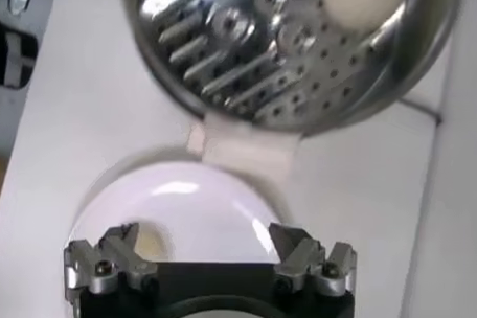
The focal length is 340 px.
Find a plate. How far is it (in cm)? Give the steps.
Pixel: (211, 216)
Edges: (84, 208), (275, 215)
Apparent size = sqrt((275 - 84)^2 + (215 - 208)^2) = 191 px
True size ≈ 25.9 cm
Depth = focal length * true size / apparent size = 340 * 25.9 / 191 = 46.1 cm
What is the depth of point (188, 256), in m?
0.48
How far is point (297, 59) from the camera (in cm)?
35.3
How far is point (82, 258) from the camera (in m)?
0.16
